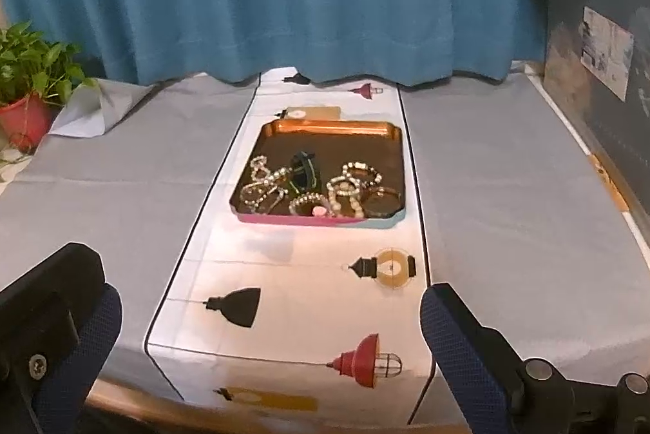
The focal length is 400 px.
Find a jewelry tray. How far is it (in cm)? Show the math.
Pixel: (337, 142)
Opposite edges: (243, 170), (404, 175)
Size in the image = sqrt((404 - 243)^2 + (175 - 170)^2) = 161 px
Real size: about 25.8 cm
Depth = focal length * real size / size in the image = 400 * 25.8 / 161 = 64.1 cm
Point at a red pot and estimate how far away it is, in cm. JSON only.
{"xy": [26, 119], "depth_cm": 78.5}
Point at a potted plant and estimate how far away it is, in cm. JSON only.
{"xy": [11, 78], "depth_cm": 73.9}
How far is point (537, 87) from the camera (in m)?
0.745
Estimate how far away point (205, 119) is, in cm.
83.1
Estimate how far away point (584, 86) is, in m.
0.550
